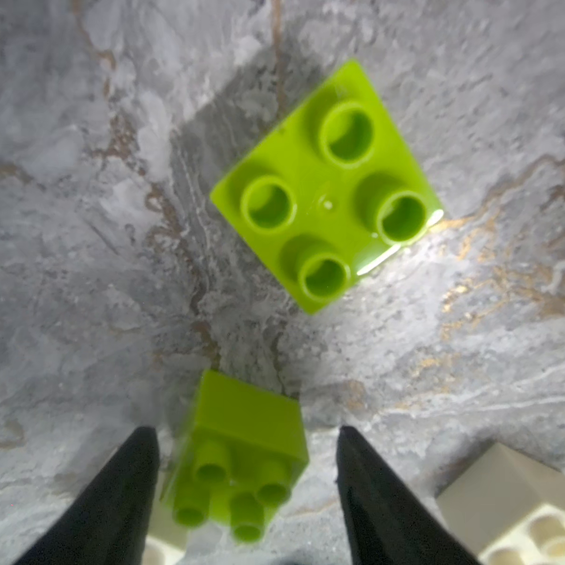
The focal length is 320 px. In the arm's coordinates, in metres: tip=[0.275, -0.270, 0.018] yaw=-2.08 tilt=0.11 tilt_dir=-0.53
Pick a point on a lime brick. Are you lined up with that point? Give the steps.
Lime brick: pixel (248, 411)
Going straight down, the gripper lands at: (249, 451)
Gap right in the image ≈ -0.001 m
Gap up in the image ≈ 0.018 m
Image right, in the arm's axes = (cos(yaw), sin(yaw)) = (cos(-2.08), sin(-2.08)) = (-0.487, -0.873)
Image up, in the arm's axes = (-sin(yaw), cos(yaw)) = (0.873, -0.487)
Move = gap right × image right + gap up × image up = -0.001 × (-0.487, -0.873) + 0.018 × (0.873, -0.487) = (0.016, -0.008) m
Goal = tip + move = (0.275, -0.270) + (0.016, -0.008) = (0.291, -0.278) m
Length of the move = √(0.016² + (-0.008)²) = 0.018 m
Lined up (within 0.02 m)? 0.018 < 0.02, so yes
